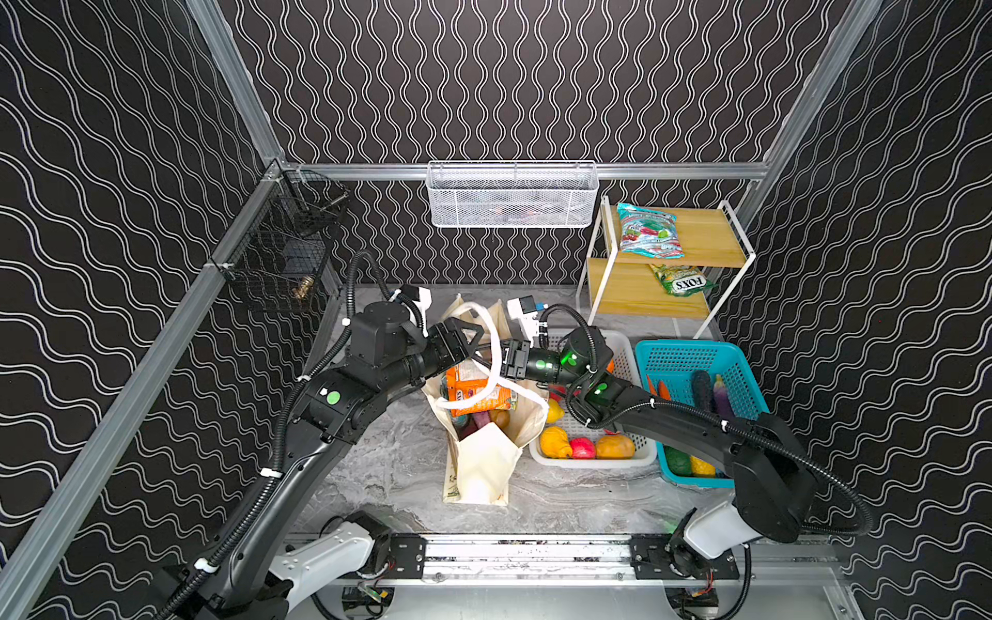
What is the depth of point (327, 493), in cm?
84.3
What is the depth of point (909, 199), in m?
0.616
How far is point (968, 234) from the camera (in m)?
0.533
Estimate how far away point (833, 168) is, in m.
0.772
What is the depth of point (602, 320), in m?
1.146
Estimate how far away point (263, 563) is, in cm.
40.1
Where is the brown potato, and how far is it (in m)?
(501, 417), 0.856 m
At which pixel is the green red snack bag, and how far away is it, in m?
(651, 233), 0.819 m
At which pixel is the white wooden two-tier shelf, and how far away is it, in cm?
(664, 288), 99.3 cm
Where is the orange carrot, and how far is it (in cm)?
(663, 391), 98.0 cm
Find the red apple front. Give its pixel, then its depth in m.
(582, 448), 0.832 m
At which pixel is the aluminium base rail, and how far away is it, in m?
(542, 559), 0.771 m
